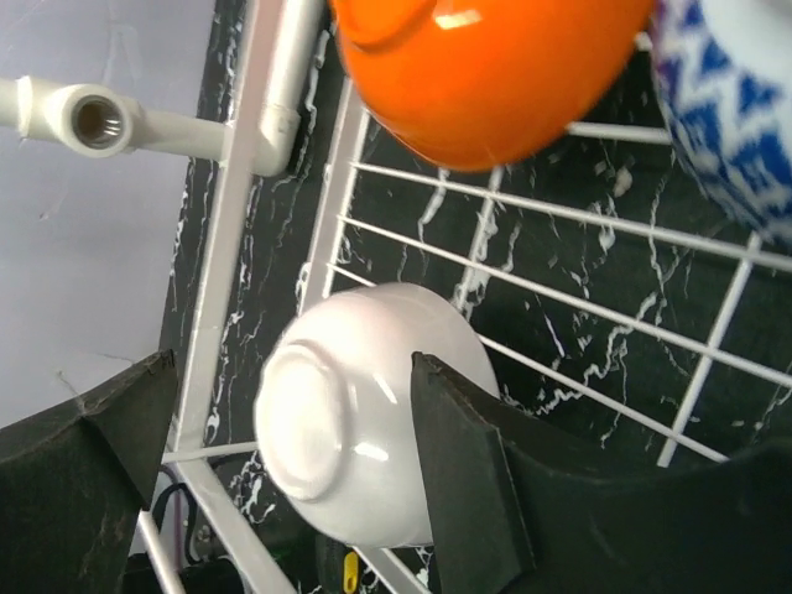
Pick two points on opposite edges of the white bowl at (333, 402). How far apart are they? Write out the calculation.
Physical span ≈ 9.9 cm
Opposite edges: (314, 527), (422, 289)
Apparent span = √((422 − 314)² + (527 − 289)²) = 261 px
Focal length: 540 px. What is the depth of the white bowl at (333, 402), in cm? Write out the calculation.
Depth = focal length × physical span / apparent span = 540 × 9.9 / 261 = 20.5 cm
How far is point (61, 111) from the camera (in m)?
0.274
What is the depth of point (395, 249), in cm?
30.4
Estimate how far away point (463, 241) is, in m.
0.265
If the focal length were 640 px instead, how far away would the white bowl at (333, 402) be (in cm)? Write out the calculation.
Depth = focal length × physical span / apparent span = 640 × 9.9 / 261 = 24.3 cm
